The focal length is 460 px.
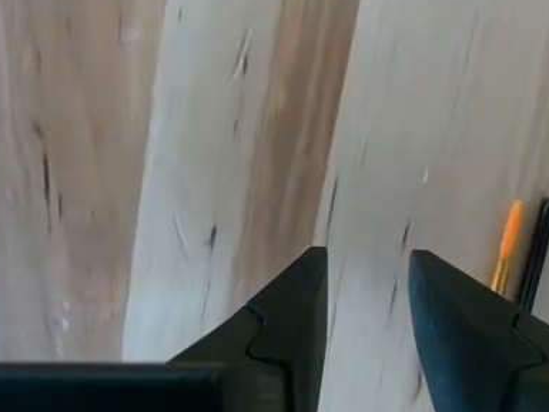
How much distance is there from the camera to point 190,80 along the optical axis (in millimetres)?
111

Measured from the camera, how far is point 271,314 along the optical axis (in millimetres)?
73

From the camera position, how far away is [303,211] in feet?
0.38

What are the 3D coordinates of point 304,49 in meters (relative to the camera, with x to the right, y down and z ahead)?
(0.007, -0.037, 0.108)

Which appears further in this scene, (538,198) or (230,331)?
(538,198)

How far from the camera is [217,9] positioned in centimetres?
10.8

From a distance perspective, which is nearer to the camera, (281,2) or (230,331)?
(230,331)

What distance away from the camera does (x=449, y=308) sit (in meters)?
0.08

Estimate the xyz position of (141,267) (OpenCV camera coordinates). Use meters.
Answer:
(-0.033, 0.015, 0.122)

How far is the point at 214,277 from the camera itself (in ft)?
0.40

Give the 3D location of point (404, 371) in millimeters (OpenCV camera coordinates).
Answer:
(36, 46, 125)

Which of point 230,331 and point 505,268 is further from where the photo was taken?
point 505,268

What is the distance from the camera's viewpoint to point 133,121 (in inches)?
4.49

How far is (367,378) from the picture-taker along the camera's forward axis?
0.12m

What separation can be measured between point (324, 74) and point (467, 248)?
0.06 m

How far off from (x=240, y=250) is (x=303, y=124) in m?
0.04

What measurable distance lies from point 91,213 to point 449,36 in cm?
9.7

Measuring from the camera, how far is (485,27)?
10.5 centimetres

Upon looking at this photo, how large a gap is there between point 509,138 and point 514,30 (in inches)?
1.03

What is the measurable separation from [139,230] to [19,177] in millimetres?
31

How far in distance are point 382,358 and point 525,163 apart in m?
0.06
